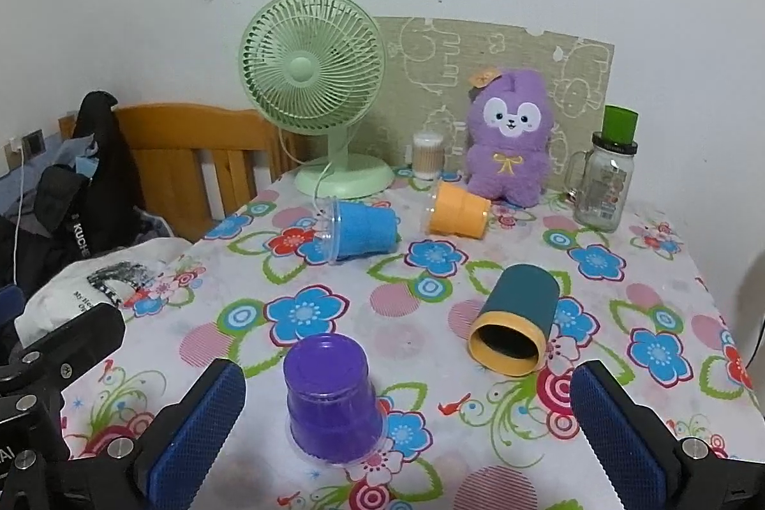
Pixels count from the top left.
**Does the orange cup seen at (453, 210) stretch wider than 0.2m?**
No.

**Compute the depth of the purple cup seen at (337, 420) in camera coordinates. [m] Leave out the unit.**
0.224

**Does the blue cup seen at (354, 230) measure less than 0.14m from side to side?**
Yes.

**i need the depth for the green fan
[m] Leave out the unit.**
0.465

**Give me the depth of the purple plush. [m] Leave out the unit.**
0.571

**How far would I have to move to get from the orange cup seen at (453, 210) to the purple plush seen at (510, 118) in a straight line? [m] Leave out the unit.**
0.202

